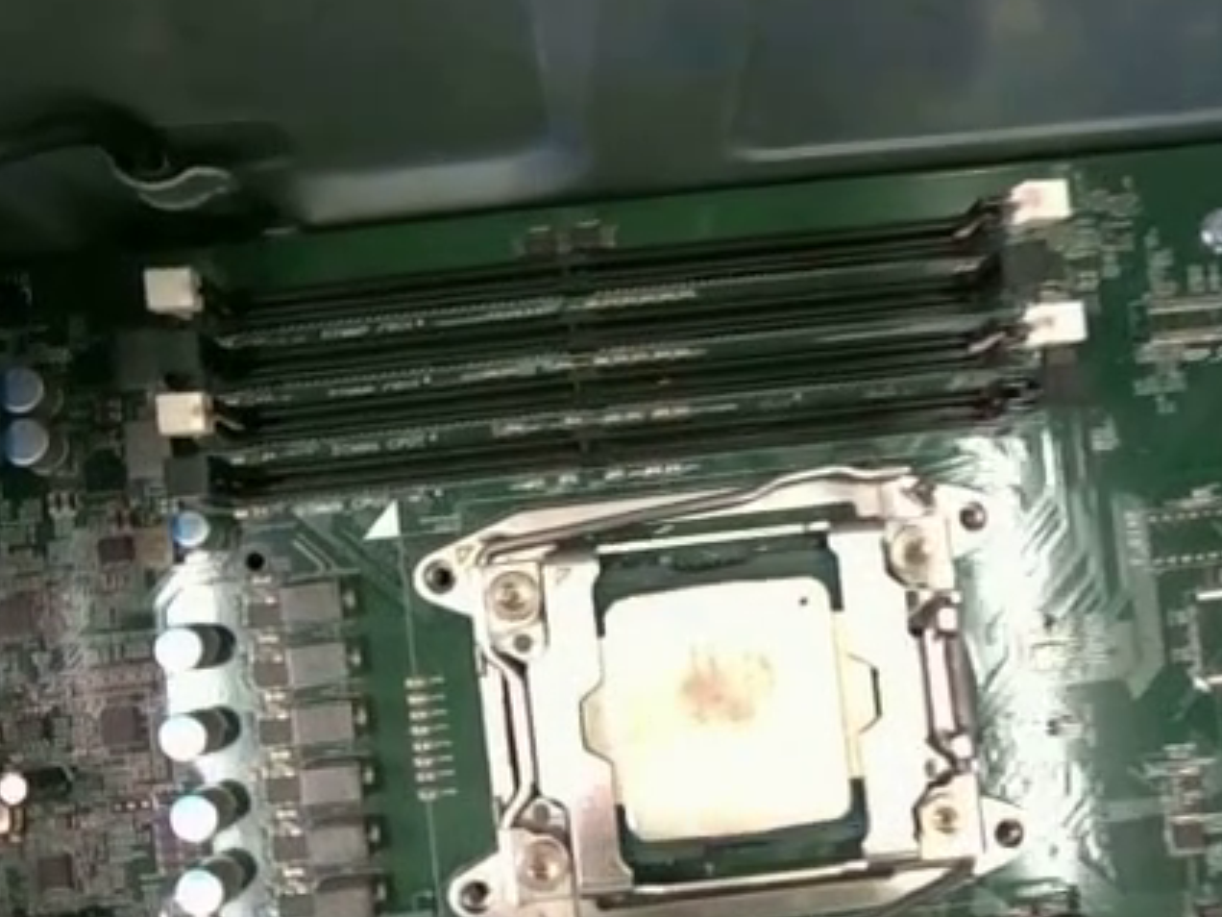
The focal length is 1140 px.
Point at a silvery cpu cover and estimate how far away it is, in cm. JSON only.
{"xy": [566, 722], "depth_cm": 19.3}
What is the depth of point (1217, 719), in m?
0.202
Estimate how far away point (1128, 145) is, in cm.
20.4
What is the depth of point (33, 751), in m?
0.198
